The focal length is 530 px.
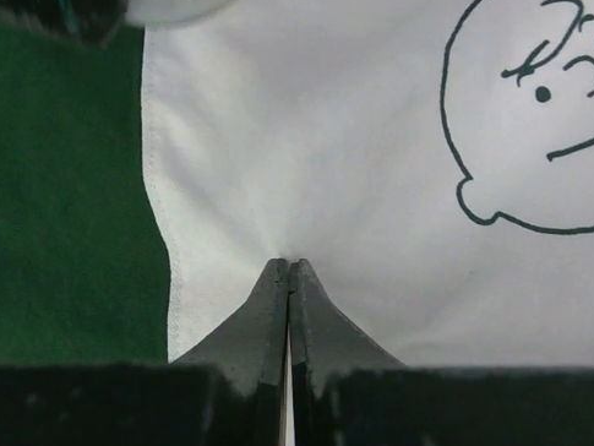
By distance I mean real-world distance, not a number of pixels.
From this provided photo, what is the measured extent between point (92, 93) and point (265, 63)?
0.06 m

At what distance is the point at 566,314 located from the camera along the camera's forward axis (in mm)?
171

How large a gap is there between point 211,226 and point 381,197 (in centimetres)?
5.6

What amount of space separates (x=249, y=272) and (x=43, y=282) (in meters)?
0.07

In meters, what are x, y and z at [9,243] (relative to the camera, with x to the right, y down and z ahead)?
(-0.098, 0.007, 0.180)

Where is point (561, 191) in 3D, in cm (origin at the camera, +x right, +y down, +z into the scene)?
(8.7, -1.0, 17.3)

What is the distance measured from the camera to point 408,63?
17.4cm

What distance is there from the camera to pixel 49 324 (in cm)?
17.8

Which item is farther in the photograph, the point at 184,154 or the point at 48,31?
the point at 184,154

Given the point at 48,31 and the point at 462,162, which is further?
the point at 462,162

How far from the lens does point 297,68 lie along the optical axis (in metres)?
0.17

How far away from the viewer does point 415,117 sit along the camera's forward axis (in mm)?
173

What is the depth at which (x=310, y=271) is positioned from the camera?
0.13 meters

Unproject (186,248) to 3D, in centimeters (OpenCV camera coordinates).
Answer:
(-3.6, 0.8, 17.3)

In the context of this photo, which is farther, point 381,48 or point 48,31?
point 381,48

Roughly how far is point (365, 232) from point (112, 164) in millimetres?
87

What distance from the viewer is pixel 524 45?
0.17 m

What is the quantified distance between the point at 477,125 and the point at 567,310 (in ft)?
0.22

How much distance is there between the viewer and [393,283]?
17.1 centimetres

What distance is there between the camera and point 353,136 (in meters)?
0.17

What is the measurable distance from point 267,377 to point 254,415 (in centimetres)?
2.6
